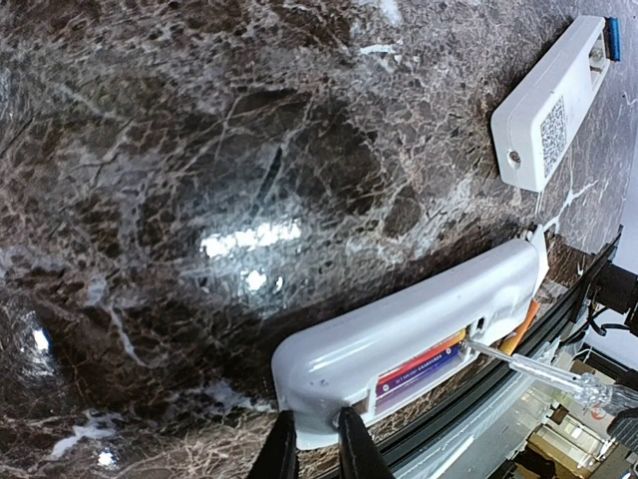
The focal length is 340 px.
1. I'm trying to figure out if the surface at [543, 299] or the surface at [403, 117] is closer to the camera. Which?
The surface at [403, 117], it seems.
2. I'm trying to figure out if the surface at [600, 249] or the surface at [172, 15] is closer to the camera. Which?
The surface at [172, 15], it seems.
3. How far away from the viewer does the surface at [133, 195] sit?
Roughly 64 millimeters from the viewpoint.
